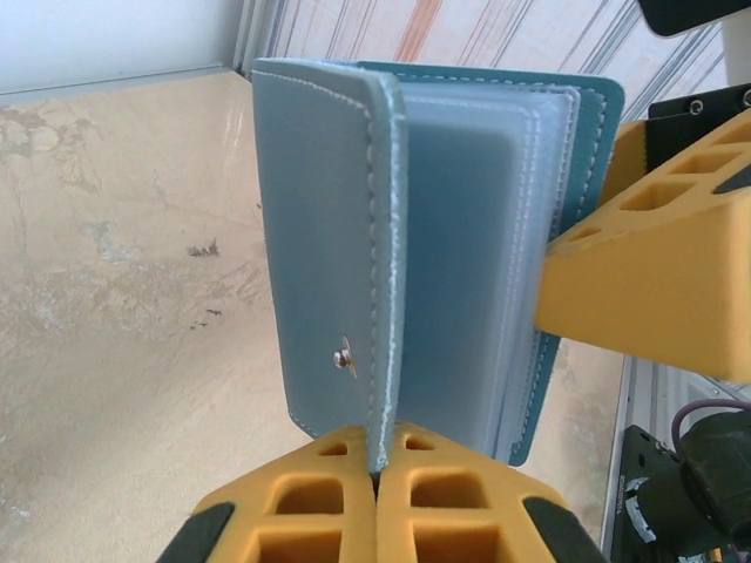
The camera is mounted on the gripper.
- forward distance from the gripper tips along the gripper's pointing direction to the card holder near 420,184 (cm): 2
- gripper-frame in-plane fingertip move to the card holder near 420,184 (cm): right by 1, up by 5
